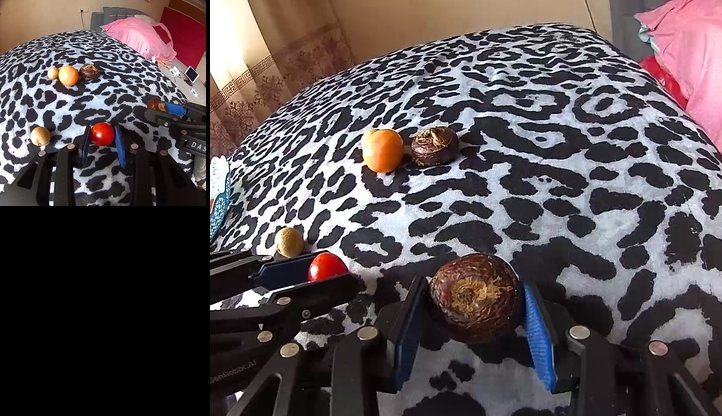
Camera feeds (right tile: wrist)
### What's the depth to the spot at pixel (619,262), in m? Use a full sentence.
The range from the camera to the spot at pixel (619,262) is 0.133 m.

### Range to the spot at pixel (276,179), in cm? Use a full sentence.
The spot at pixel (276,179) appears at a camera distance of 29.9 cm.

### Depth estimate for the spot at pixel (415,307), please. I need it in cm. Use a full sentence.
Seen from the camera, the spot at pixel (415,307) lies at a depth of 9.5 cm.

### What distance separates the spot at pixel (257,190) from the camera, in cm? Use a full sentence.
The spot at pixel (257,190) is at a depth of 30.2 cm.

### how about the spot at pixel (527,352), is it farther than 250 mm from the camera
No

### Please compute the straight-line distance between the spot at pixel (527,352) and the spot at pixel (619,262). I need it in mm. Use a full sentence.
In the real scene, the spot at pixel (527,352) and the spot at pixel (619,262) are separated by 71 mm, point to point.

